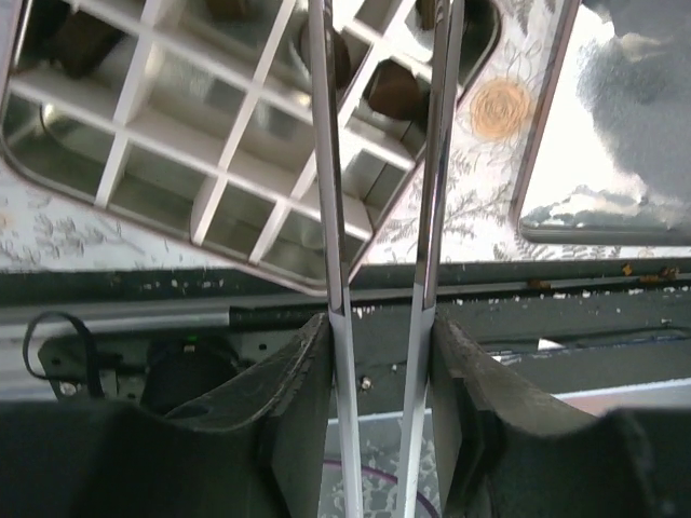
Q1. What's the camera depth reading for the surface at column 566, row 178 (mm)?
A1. 318mm

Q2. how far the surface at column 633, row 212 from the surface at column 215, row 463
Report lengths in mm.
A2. 377mm

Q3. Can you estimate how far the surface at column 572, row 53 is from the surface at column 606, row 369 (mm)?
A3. 303mm

